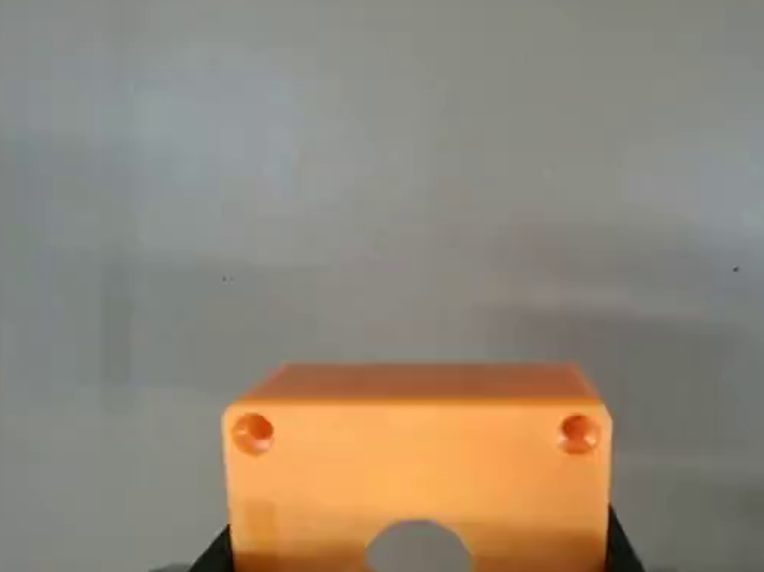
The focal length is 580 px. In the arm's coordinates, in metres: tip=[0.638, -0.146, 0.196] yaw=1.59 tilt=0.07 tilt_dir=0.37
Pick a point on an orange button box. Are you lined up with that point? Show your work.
Orange button box: pixel (418, 515)
Spot straight below the gripper: (432, 516)
Gap right in the picture ≈ -0.002 m
Gap up in the picture ≈ 0.021 m
Picture right, in the arm's axes = (cos(yaw), sin(yaw)) = (cos(1.59), sin(1.59)) = (-0.019, 1.000)
Picture up, in the arm's axes = (-sin(yaw), cos(yaw)) = (-1.000, -0.019)
Move = gap right * picture right + gap up * picture up = -0.002 * (-0.019, 1.000) + 0.021 * (-1.000, -0.019) = (-0.021, -0.002) m
Target = tip + move = (0.638, -0.146) + (-0.021, -0.002) = (0.617, -0.148) m
Distance to move = sqrt((-0.021)^2 + (-0.002)^2) = 0.021 m
Lined up (within 0.02 m)? 0.021 >= 0.02, so no
